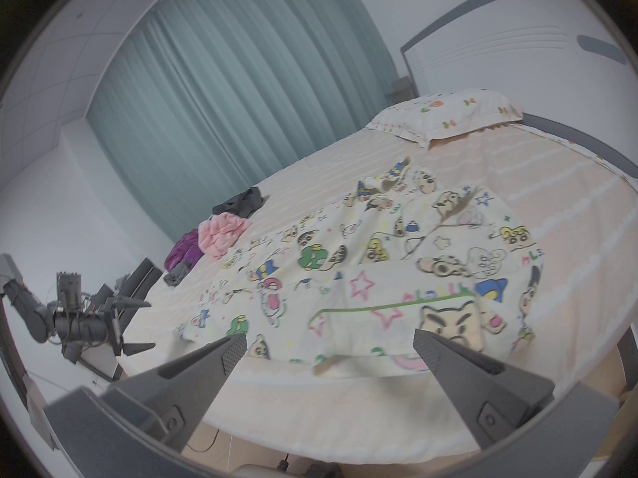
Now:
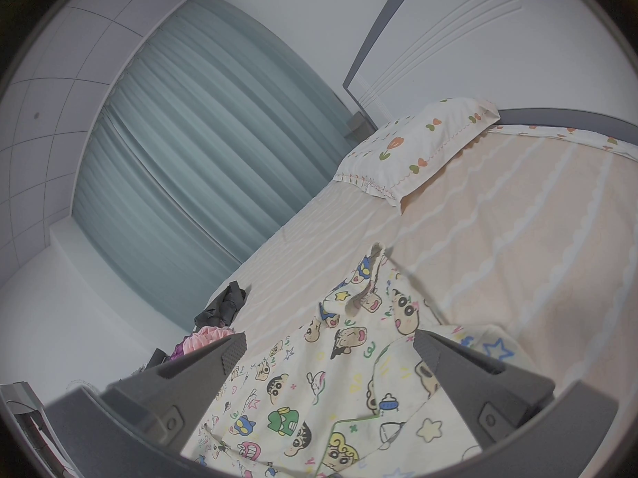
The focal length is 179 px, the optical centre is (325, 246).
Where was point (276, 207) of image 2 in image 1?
[300, 141]
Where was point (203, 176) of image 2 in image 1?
[237, 93]
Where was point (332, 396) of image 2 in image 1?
[366, 229]
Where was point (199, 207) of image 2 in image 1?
[224, 122]
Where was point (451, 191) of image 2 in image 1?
[468, 146]
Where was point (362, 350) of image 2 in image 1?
[389, 210]
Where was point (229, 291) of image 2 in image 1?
[250, 193]
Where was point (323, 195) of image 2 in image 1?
[353, 138]
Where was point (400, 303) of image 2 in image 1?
[425, 177]
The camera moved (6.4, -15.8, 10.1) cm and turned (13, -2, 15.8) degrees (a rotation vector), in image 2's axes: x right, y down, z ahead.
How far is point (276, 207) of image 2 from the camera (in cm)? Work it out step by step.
In image 1: (300, 141)
Lens distortion: too large to triangulate
Estimated depth ≈ 150.8 cm
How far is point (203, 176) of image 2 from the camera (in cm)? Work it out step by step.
In image 1: (237, 93)
Lens distortion: too large to triangulate
Estimated depth ≈ 131.3 cm
